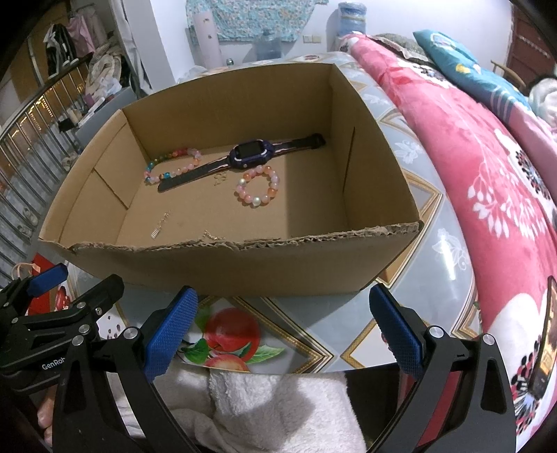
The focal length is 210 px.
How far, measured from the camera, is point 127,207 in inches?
9.49

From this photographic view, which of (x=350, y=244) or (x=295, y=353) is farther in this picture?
(x=295, y=353)

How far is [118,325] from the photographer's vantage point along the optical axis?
167mm

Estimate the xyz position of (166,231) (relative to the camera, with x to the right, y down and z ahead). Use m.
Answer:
(-0.136, 0.003, 0.219)

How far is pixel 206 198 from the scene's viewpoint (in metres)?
0.24

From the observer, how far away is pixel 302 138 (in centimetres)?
27.6

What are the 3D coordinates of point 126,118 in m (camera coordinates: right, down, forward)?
(-0.227, -0.158, 0.212)

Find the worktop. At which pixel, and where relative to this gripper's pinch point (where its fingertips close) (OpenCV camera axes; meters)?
[431, 285], offset (0.135, 0.017, 0.029)

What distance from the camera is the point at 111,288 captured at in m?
0.10

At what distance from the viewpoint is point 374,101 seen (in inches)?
11.14

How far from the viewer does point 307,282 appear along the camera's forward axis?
0.13 metres

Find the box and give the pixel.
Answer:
(243, 268)

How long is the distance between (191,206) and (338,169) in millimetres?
175

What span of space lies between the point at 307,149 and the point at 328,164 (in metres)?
0.04

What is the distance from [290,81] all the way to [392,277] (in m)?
0.24

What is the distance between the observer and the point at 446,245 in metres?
0.17

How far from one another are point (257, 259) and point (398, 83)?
1.505ft

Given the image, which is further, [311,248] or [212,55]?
[212,55]

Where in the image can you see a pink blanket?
(469,167)

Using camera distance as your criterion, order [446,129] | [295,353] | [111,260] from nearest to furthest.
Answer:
[111,260]
[295,353]
[446,129]
